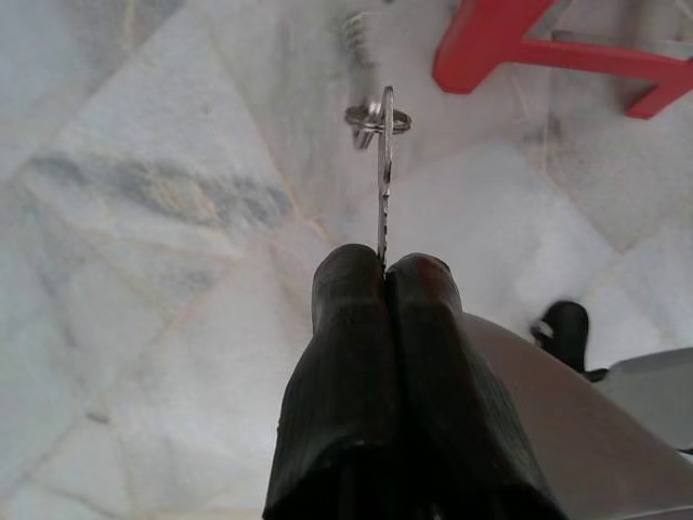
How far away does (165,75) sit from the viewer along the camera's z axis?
640 mm

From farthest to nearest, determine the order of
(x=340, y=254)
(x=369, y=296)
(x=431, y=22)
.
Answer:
1. (x=431, y=22)
2. (x=340, y=254)
3. (x=369, y=296)

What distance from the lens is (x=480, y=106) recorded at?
63.6cm

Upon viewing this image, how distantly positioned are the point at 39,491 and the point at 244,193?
0.549 m

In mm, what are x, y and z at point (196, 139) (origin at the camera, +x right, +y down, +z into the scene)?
(-226, -176, 642)

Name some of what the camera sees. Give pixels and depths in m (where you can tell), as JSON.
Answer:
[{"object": "red plastic stool", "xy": [488, 44], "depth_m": 0.498}, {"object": "pale marble floor", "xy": [162, 217], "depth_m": 0.646}, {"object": "key", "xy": [383, 173]}, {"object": "small metal ring", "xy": [377, 116]}]

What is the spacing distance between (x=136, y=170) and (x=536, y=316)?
2.051 feet

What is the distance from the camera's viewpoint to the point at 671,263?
644 millimetres

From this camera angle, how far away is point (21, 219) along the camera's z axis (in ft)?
2.127

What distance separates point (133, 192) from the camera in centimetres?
64.6

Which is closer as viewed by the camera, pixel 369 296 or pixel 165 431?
pixel 369 296

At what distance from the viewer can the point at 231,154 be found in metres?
0.642

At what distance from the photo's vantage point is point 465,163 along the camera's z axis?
2.095 feet

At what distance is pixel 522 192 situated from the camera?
25.22 inches

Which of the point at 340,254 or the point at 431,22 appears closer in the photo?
the point at 340,254

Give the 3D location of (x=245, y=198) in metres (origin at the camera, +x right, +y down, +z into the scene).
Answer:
(-0.154, -0.089, 0.644)

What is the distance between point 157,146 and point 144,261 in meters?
0.170

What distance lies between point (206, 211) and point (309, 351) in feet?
2.029
